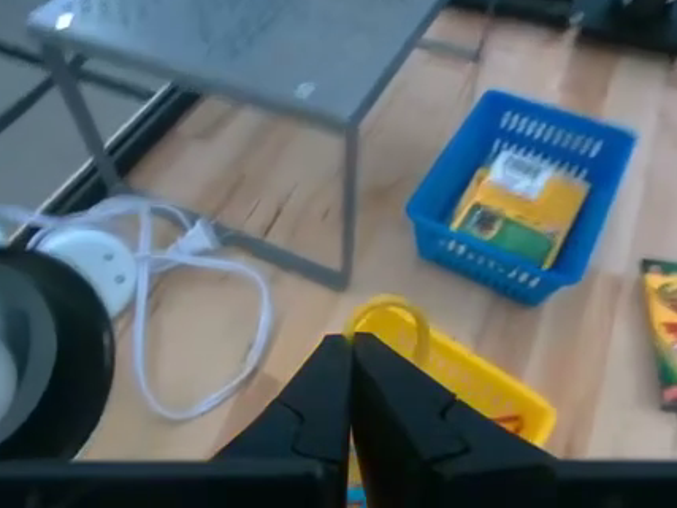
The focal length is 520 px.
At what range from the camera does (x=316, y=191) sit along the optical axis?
0.434m

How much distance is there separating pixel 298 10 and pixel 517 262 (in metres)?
0.203

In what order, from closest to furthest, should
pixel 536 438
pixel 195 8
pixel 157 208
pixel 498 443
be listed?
1. pixel 498 443
2. pixel 536 438
3. pixel 195 8
4. pixel 157 208

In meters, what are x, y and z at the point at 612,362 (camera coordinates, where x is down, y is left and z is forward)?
(0.071, -0.177, 0.341)

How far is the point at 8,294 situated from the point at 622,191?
0.438m

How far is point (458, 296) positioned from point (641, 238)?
0.151 metres

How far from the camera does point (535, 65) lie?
1.746ft

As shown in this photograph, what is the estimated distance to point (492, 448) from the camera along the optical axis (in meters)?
0.061

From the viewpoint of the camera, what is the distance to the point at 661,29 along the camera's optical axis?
1.725ft

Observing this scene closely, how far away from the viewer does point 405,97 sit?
50.6 cm

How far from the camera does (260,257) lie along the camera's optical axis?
395 mm

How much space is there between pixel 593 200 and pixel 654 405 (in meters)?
0.142

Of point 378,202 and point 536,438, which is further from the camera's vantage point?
point 378,202

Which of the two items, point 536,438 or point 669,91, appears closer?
point 536,438

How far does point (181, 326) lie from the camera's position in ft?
1.174

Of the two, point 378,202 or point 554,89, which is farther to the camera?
point 554,89

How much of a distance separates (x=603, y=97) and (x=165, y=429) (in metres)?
0.479

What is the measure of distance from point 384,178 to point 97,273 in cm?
24.0

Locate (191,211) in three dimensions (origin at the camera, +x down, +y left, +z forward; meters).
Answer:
(-0.034, 0.121, 0.414)

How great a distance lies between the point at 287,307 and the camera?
368 mm

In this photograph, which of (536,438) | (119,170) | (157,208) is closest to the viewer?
(536,438)

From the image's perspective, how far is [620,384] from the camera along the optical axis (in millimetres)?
332

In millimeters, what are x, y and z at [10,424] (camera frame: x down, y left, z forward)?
(81, 156, 231)
